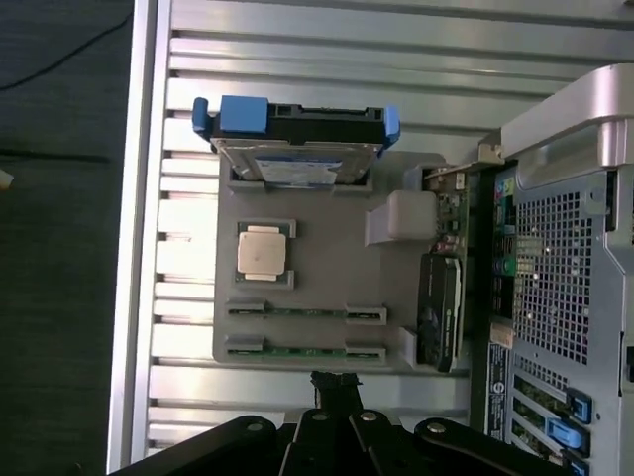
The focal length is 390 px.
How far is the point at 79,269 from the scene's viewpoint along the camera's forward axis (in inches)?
47.67

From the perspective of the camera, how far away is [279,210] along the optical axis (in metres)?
0.370

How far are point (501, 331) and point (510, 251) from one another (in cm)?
7.2

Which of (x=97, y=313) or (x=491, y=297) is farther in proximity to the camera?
(x=97, y=313)

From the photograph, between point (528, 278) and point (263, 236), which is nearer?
point (528, 278)

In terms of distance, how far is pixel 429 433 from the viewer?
99 mm

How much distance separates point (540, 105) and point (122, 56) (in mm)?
1344

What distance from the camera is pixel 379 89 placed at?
386 mm

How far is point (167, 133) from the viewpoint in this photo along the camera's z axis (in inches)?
14.88

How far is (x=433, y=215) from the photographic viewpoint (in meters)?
0.236

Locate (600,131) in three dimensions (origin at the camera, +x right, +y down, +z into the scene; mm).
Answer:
(168, -66, 228)

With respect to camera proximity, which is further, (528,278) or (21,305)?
(21,305)

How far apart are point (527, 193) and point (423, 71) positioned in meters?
0.164

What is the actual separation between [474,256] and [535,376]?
0.123m

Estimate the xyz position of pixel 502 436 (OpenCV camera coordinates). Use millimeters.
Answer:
(175, 183, 363)

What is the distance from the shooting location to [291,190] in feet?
1.218

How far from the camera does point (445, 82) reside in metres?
0.388
